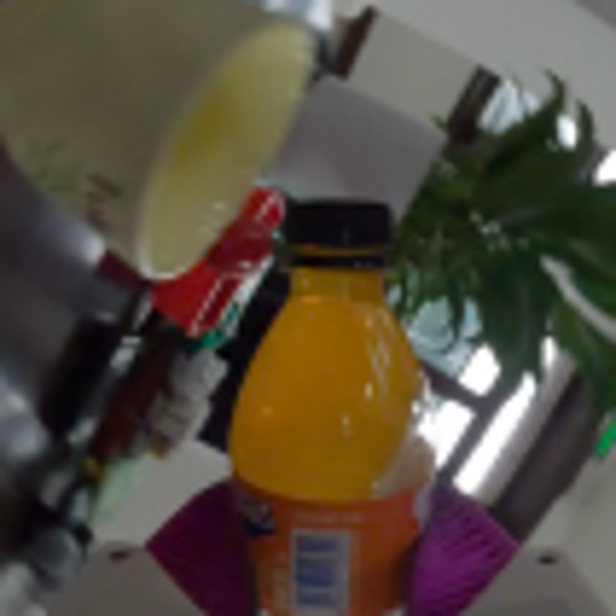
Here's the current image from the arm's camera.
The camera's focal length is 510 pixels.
> Depth to the surface at (188, 183), please. Answer in mm. Just the number.
176
> The surface at (124, 334) vs the surface at (26, 183): is the first one nearer the camera?
No.
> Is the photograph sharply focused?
No, the photograph is blurry and lacks fine detail.
> Which one is closer up, the pale yellow-green cup at (136, 90) or the green leafy plant at (560, 241)?
pale yellow-green cup
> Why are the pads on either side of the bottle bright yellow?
They are purple, not yellow.
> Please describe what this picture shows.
The picture shows a bottle of orange liquid with a dark cap between two purple gripper pads, with a tilted pale cup, a green leafy plant and assorted blurred items around it.
> is the surface at (95, 20) more distant from the lens than the surface at (496, 403)
No.
